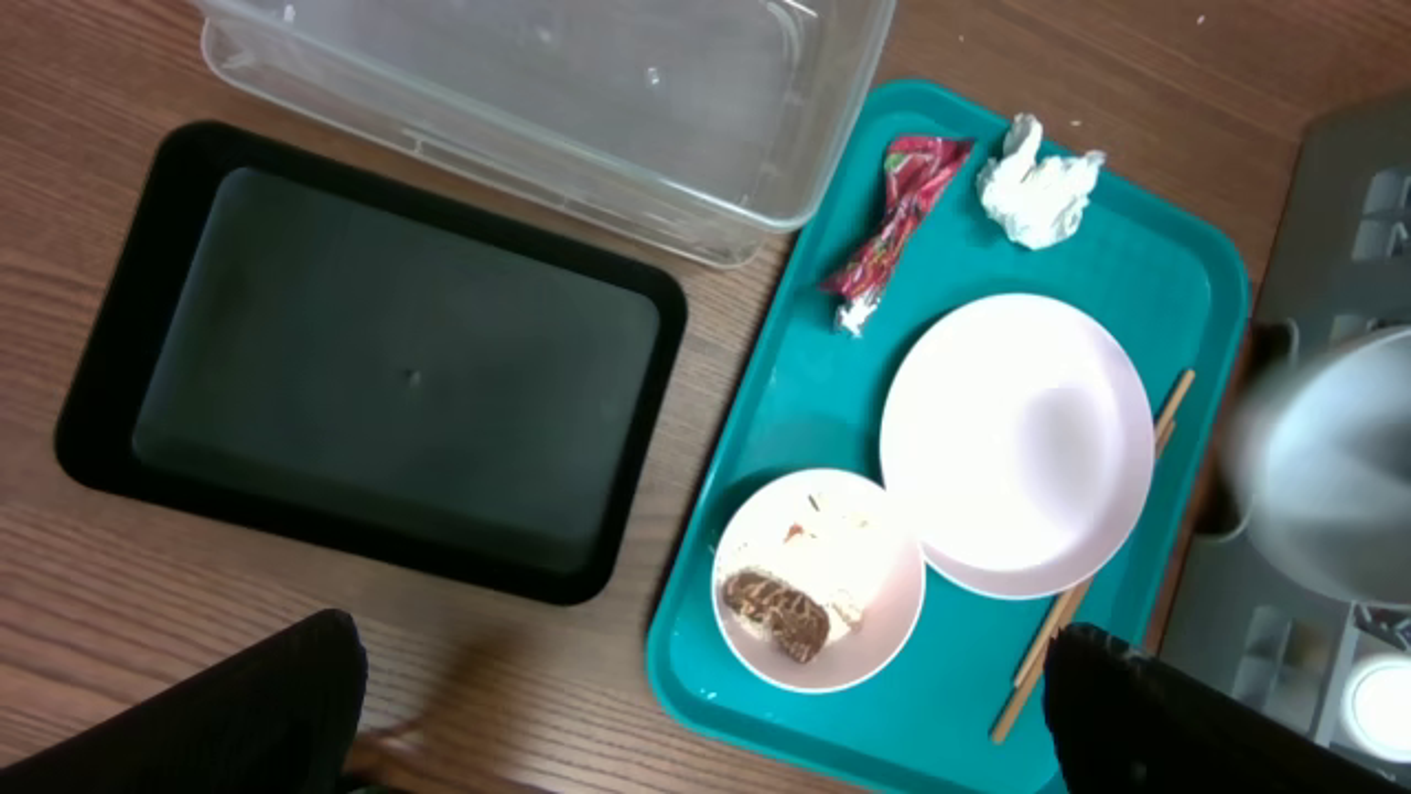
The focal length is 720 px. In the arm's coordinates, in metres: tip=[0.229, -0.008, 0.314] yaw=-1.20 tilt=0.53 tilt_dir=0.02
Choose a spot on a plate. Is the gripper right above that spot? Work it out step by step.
Plate: at (1017, 417)
Where the gripper would land: (593, 477)
Gap right in the picture ≈ 0.266 m
Gap up in the picture ≈ 0.038 m
Picture right, in the arm's axes = (cos(yaw), sin(yaw)) = (cos(-1.20), sin(-1.20)) = (0.362, -0.932)
Picture up, in the arm's axes = (-sin(yaw), cos(yaw)) = (0.932, 0.362)
Move = gap right × picture right + gap up × picture up = 0.266 × (0.362, -0.932) + 0.038 × (0.932, 0.362) = (0.132, -0.234) m
Goal = tip + move = (0.229, -0.008) + (0.132, -0.234) = (0.361, -0.242) m
Length of the move = √(0.132² + (-0.234)²) = 0.269 m
Lined up (within 0.02 m)? 0.269 ≥ 0.02, so no
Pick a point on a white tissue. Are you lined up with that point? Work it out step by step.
White tissue: at (1037, 190)
Where the gripper would land: (593, 477)
Gap right in the picture ≈ 0.259 m
Gap up in the picture ≈ 0.174 m
Picture right, in the arm's axes = (cos(yaw), sin(yaw)) = (cos(-1.20), sin(-1.20)) = (0.362, -0.932)
Picture up, in the arm's axes = (-sin(yaw), cos(yaw)) = (0.932, 0.362)
Move = gap right × picture right + gap up × picture up = 0.259 × (0.362, -0.932) + 0.174 × (0.932, 0.362) = (0.256, -0.178) m
Goal = tip + move = (0.229, -0.008) + (0.256, -0.178) = (0.485, -0.186) m
Length of the move = √(0.256² + (-0.178)²) = 0.312 m
Lined up (within 0.02 m)? 0.312 ≥ 0.02, so no
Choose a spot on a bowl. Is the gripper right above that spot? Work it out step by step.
Bowl: at (874, 561)
Where the gripper would land: (593, 477)
Gap right in the picture ≈ 0.161 m
Gap up in the picture ≈ -0.047 m
Picture right, in the arm's axes = (cos(yaw), sin(yaw)) = (cos(-1.20), sin(-1.20)) = (0.362, -0.932)
Picture up, in the arm's axes = (-sin(yaw), cos(yaw)) = (0.932, 0.362)
Move = gap right × picture right + gap up × picture up = 0.161 × (0.362, -0.932) + (-0.047) × (0.932, 0.362) = (0.014, -0.167) m
Goal = tip + move = (0.229, -0.008) + (0.014, -0.167) = (0.243, -0.175) m
Length of the move = √(0.014² + (-0.167)²) = 0.168 m
Lined up (within 0.02 m)? 0.168 ≥ 0.02, so no
